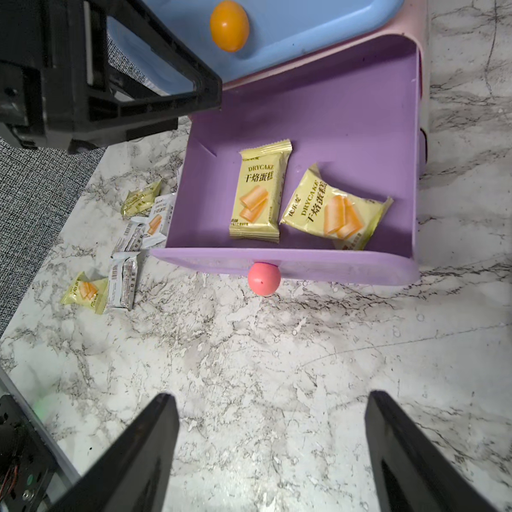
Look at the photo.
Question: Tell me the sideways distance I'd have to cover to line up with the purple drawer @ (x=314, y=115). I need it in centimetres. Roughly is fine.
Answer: Right by 4 cm

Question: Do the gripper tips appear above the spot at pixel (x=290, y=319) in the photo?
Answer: No

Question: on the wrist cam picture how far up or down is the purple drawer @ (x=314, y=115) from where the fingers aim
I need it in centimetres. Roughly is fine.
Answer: Up by 7 cm

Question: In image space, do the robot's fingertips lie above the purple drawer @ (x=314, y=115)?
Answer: No

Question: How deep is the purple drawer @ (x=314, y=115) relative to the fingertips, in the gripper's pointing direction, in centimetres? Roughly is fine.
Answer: ~22 cm

